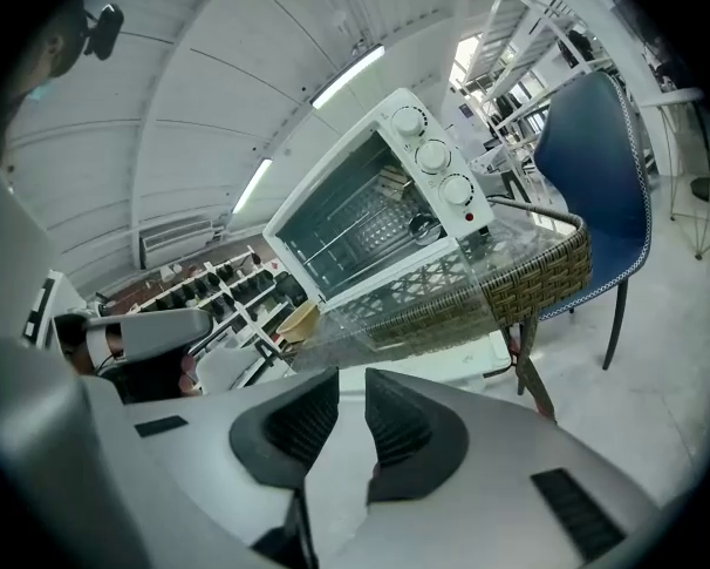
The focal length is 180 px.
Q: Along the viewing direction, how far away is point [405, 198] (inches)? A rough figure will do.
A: 15 inches
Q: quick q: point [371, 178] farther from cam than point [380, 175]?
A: Yes
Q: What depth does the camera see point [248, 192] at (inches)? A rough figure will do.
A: 98 inches
